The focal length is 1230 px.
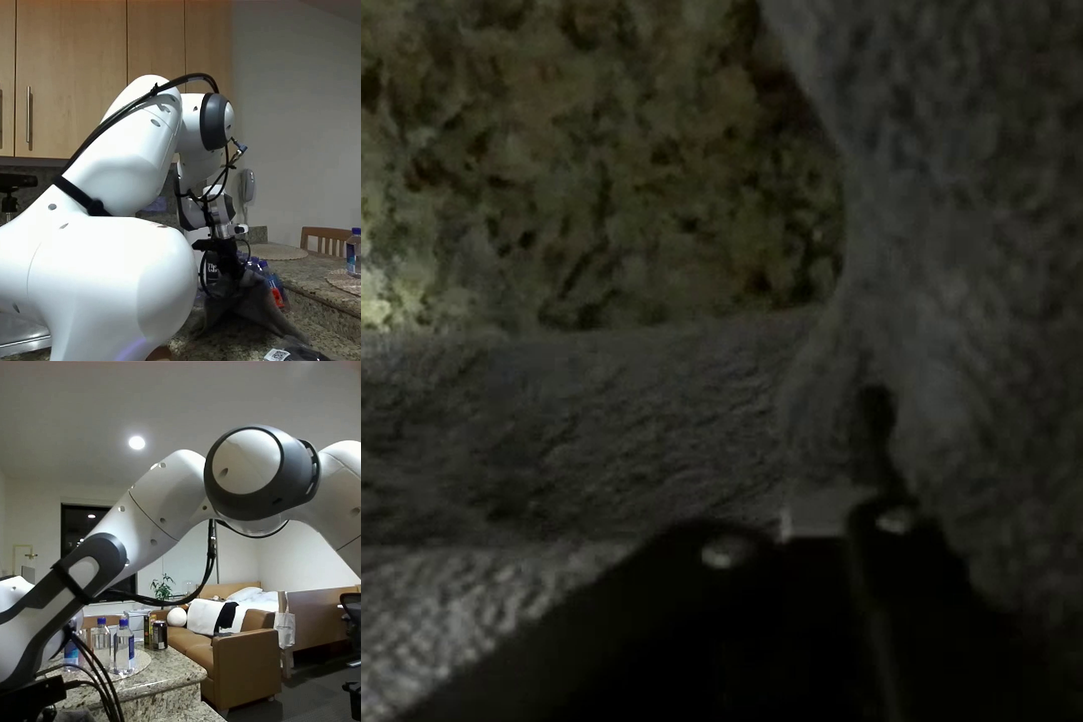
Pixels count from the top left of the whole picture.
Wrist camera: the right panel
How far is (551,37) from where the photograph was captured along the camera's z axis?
272mm

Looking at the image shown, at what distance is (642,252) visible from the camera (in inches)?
11.58

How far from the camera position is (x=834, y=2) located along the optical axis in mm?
110

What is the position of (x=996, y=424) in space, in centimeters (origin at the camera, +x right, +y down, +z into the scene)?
(2.6, 0.6, 11.5)

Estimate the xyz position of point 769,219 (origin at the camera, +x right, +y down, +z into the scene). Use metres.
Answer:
(0.011, -0.033, 0.286)

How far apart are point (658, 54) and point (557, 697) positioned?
19.7 cm

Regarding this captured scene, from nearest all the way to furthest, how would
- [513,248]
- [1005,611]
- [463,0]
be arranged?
[1005,611] < [463,0] < [513,248]

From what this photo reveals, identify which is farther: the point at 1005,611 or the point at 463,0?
the point at 463,0

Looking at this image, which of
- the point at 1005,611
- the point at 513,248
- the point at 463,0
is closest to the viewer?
the point at 1005,611

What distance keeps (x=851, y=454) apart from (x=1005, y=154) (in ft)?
0.173

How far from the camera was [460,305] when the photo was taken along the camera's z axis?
0.307 meters

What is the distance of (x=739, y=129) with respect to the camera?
276mm

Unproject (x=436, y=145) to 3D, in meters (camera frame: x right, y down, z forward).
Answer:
(-0.067, -0.050, 0.288)

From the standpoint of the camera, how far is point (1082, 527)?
0.115 metres

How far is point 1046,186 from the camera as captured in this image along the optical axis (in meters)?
0.108

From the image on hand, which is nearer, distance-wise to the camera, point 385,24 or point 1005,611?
point 1005,611

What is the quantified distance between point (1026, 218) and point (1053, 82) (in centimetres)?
1.2

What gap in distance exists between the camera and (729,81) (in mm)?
272

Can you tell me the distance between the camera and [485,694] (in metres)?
0.100

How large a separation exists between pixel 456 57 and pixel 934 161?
0.191 metres

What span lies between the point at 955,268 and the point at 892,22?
2.3 centimetres
